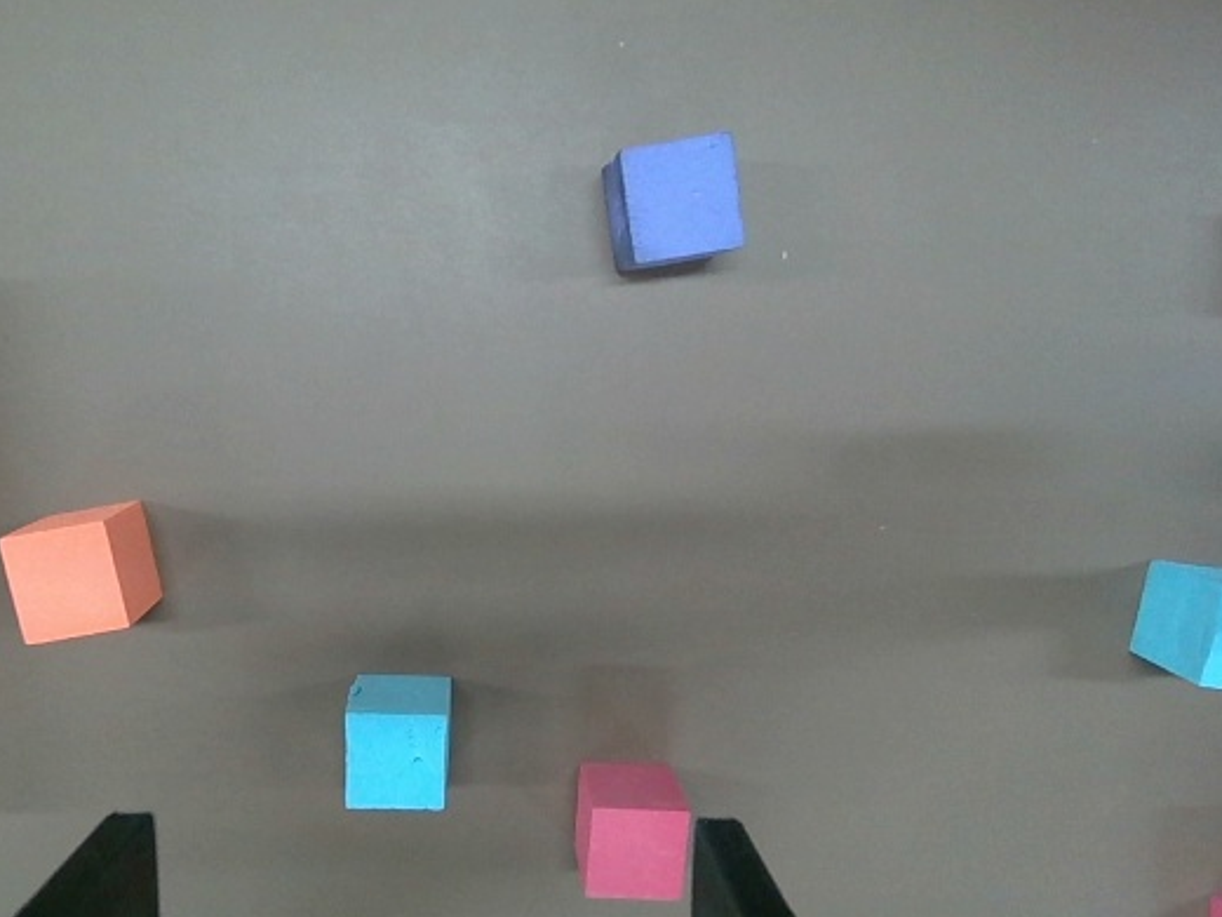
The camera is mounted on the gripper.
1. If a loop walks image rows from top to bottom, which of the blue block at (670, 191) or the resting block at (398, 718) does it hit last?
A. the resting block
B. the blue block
A. the resting block
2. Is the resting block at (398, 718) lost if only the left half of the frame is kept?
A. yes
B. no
B. no
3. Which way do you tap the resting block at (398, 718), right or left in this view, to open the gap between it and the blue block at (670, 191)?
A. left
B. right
A. left
